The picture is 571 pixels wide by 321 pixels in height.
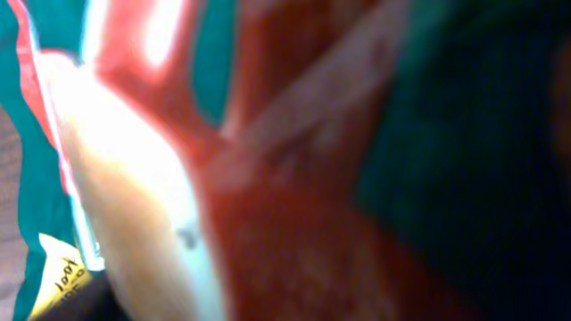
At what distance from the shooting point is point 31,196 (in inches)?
4.75

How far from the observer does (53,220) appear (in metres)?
0.120

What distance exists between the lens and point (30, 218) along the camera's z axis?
12.2 centimetres

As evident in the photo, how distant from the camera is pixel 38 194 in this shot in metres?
0.120

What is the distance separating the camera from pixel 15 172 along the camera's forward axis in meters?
0.136

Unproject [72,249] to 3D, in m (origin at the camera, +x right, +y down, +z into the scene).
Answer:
(-0.087, 0.037, 0.118)

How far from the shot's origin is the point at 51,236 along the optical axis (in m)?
0.121

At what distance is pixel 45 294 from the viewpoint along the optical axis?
0.124 m

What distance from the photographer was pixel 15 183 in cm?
13.7

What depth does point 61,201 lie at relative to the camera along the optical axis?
11.8 cm
